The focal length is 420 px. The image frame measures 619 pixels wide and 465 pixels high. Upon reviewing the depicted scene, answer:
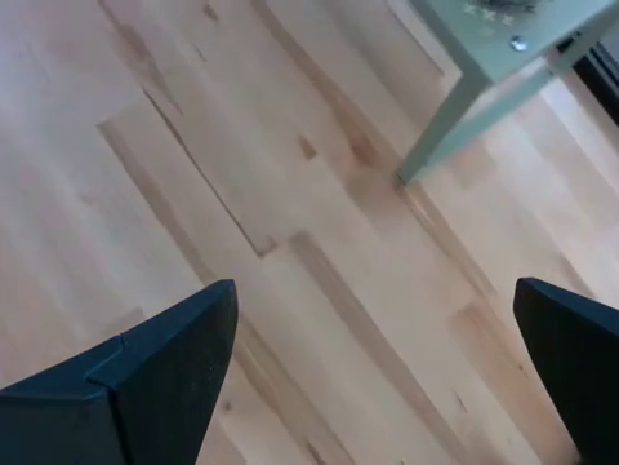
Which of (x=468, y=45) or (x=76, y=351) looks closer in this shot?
(x=468, y=45)

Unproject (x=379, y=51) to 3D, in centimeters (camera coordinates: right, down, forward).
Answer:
(6.4, -16.4, 37.3)

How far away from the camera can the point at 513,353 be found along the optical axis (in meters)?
0.33

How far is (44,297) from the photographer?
0.30 meters

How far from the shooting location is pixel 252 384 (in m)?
0.31

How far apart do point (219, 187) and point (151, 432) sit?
0.902 ft

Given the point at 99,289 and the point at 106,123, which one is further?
the point at 106,123

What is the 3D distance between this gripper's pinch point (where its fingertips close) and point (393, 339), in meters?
0.23

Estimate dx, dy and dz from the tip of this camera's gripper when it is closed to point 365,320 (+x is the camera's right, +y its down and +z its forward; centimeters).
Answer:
(2.3, 5.0, 21.6)

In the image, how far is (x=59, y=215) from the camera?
1.039 feet

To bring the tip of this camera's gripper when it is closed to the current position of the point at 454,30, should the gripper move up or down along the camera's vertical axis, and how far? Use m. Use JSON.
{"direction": "up", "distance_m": 0.121}

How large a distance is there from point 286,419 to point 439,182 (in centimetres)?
22.3

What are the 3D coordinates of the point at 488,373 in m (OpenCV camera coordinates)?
(0.143, 0.113, 0.324)

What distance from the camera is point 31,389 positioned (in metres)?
0.06

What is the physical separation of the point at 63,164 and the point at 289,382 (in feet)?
0.76

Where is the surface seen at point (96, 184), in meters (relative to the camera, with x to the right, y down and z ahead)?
(-0.156, -0.036, 0.324)

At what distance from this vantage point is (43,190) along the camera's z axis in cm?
31.9

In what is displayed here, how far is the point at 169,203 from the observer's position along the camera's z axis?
326mm

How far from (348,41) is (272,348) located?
268 millimetres

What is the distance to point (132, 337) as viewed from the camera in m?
0.08

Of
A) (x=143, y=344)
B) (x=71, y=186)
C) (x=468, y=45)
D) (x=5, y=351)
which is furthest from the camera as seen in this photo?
(x=71, y=186)

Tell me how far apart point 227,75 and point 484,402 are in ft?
1.10

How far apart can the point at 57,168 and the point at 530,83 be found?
409 millimetres

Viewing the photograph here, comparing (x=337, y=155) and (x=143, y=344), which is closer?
(x=143, y=344)

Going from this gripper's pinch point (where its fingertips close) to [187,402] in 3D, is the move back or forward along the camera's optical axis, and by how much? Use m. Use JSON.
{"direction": "back", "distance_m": 0.026}

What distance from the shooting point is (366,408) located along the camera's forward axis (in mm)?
310

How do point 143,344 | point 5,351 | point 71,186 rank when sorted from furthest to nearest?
point 71,186 > point 5,351 > point 143,344
